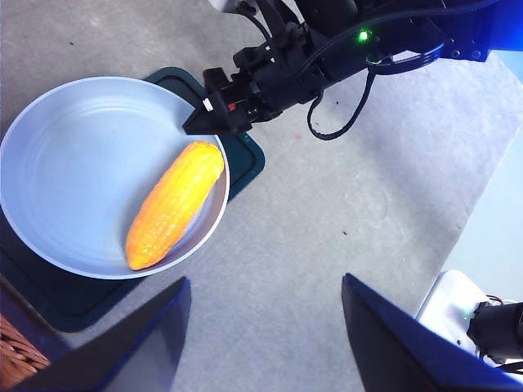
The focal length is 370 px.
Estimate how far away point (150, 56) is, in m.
0.44
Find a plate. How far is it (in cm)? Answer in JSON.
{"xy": [87, 150], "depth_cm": 36.7}
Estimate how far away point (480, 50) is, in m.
0.25
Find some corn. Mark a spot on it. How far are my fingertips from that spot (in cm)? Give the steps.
Where the fingertips would meet: at (270, 285), depth ≈ 12.3 cm
Corn: at (182, 189), depth ≈ 33.9 cm
Ahead = object depth - fingertip depth = 33.9 - 12.3 = 21.6 cm
Right of the fingertips ≈ -7.9 cm
Down from the fingertips ≈ -3.6 cm
Distance = √(ahead² + right² + down²) = √(21.6² + (-7.9)² + (-3.6)²) = 23.3 cm
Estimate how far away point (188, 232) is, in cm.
36.3
